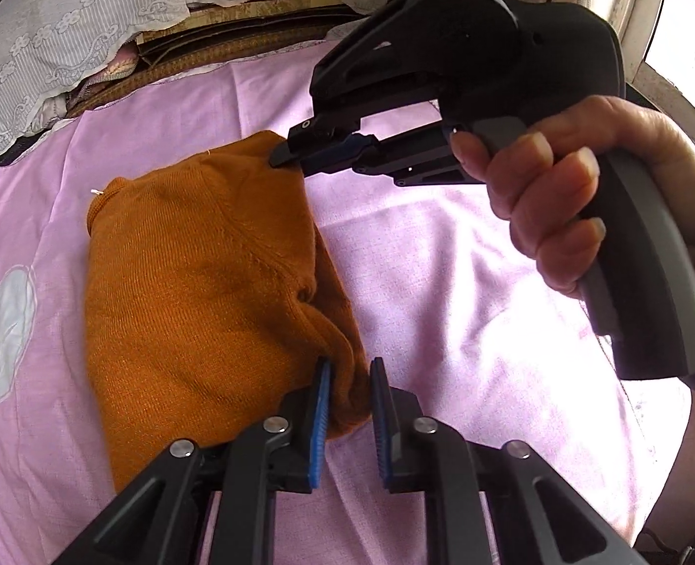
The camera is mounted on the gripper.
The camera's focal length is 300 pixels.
Query: Of the pink bedsheet seen at (452, 274) and the orange knit sweater seen at (195, 284), which is a longer way from the camera?
Result: The pink bedsheet.
Query: How far does the camera sit from point (303, 255) (cm)?
Result: About 13.4 centimeters.
Query: How much further from the lens than point (166, 409) is point (154, 67) (cm)?
Result: About 28.0 centimeters.
